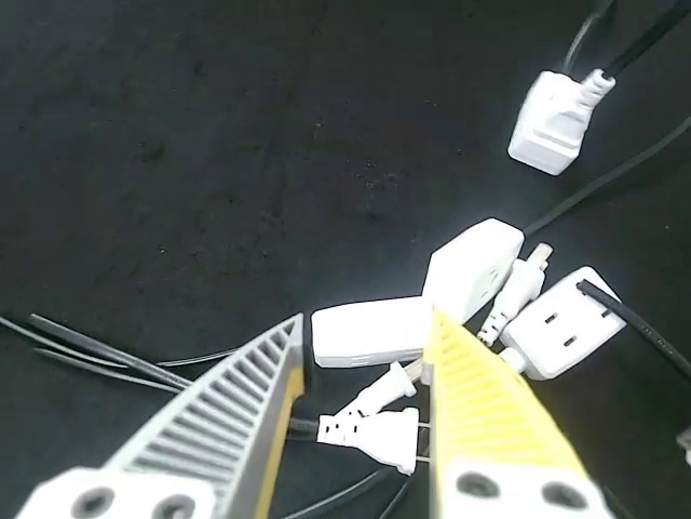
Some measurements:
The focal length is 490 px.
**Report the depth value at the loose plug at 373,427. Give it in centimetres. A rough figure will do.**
about 19 centimetres

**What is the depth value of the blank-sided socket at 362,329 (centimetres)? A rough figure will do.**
about 19 centimetres

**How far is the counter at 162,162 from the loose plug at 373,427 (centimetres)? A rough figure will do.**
about 16 centimetres

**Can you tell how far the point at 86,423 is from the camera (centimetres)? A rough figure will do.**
about 20 centimetres

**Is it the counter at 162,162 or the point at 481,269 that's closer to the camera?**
the point at 481,269

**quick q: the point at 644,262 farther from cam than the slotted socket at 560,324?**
yes

